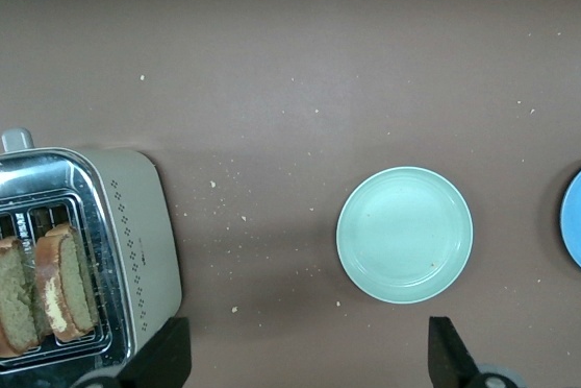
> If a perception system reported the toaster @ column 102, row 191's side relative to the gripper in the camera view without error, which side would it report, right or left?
left
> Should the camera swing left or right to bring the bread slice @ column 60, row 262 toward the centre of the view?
left
